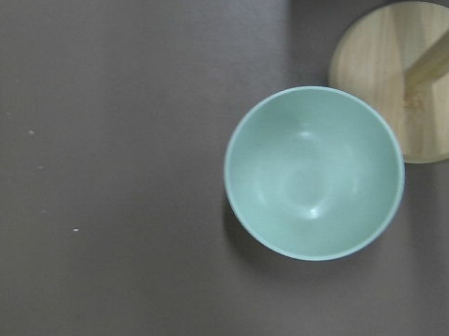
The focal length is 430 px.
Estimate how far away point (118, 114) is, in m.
0.403
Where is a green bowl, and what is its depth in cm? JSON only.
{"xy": [314, 175], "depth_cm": 37.8}
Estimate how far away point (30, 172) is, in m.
0.397
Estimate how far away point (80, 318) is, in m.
0.373
